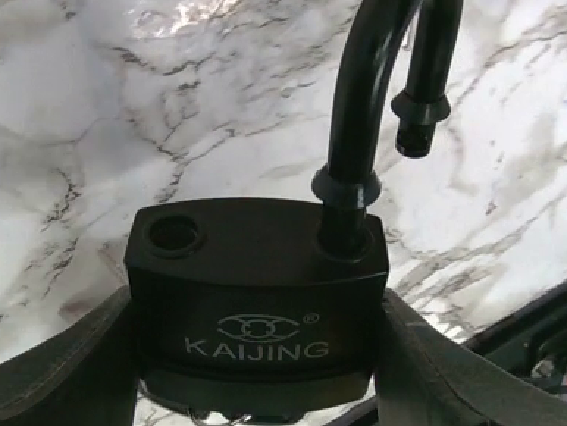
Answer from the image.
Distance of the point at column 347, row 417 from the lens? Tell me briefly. 35.6 centimetres or so.
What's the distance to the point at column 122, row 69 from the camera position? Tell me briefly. Roughly 16.9 centimetres.
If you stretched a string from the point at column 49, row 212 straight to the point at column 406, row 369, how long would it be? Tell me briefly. About 12.8 centimetres apart.
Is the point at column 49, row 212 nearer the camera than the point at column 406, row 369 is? no
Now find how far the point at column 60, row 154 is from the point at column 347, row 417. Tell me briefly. Roughly 25.7 centimetres.
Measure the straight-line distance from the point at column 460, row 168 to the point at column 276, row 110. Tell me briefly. Just about 11.3 centimetres.
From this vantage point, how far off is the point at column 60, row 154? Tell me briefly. 17.2 centimetres, roughly.
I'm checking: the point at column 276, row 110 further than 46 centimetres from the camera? no
